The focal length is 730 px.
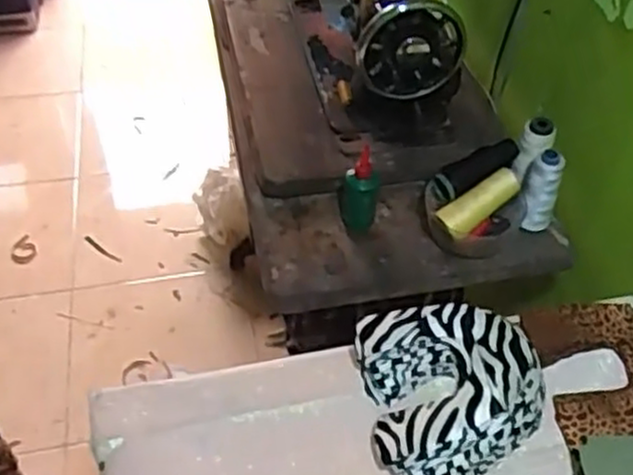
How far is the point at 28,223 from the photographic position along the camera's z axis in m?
1.892

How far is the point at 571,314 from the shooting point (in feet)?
2.607

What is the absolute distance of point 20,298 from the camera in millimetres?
1739

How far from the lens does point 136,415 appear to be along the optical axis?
0.729 m

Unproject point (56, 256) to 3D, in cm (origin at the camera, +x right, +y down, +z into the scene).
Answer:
(-62.9, 4.4, 183.1)

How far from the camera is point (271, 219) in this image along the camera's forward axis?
3.088ft

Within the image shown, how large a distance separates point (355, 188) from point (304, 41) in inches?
15.60

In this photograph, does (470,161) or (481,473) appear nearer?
(481,473)

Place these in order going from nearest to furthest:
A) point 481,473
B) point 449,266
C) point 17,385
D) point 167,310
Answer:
point 481,473 → point 449,266 → point 17,385 → point 167,310

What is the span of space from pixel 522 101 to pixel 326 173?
333 mm

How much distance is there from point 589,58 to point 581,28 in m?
0.041

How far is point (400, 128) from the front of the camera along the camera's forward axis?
3.422ft

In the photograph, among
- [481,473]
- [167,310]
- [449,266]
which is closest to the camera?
[481,473]

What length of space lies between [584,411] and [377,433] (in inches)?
8.35

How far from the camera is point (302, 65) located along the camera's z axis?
113.6 cm

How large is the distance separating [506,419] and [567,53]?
53.4 centimetres

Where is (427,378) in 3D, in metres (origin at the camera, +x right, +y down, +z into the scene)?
(0.115, 0.143, 0.753)

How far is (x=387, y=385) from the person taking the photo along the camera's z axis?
0.742m

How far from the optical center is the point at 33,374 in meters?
1.619

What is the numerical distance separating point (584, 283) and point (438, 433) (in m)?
0.336

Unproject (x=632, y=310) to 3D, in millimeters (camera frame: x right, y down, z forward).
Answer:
(343, 79, 783)

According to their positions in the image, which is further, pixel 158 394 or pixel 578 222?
pixel 578 222

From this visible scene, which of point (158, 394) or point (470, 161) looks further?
point (470, 161)
